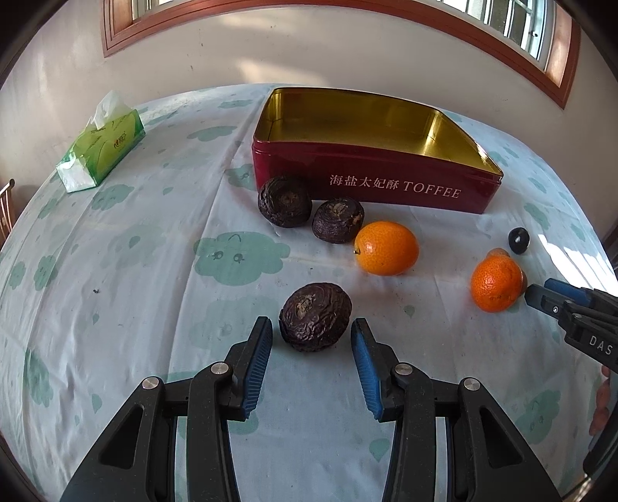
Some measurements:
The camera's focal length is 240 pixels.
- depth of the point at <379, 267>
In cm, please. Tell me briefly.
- Roughly 13.5 centimetres.
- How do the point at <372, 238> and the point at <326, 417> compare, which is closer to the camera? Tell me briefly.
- The point at <326, 417>.
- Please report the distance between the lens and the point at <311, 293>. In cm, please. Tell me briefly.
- 11.6 centimetres or so.
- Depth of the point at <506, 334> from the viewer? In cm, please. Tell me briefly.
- Looks like 12.6 centimetres.
